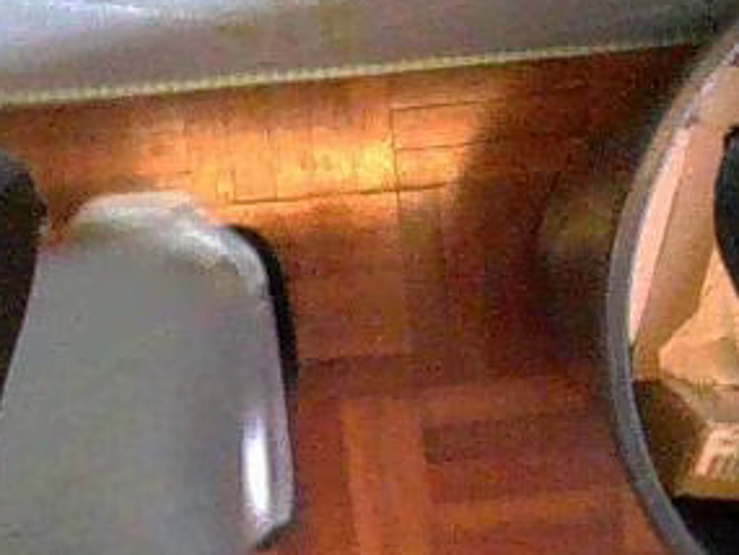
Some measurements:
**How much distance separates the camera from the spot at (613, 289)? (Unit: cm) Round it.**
It's roughly 37 centimetres from the lens.

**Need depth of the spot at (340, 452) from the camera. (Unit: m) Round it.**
0.66 metres, roughly.

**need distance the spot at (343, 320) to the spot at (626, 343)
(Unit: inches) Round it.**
I get 12 inches.

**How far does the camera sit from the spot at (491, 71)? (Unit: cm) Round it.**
Somewhere near 63 centimetres.

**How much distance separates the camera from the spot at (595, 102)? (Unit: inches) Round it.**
About 25 inches.

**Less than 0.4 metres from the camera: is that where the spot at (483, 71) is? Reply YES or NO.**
NO

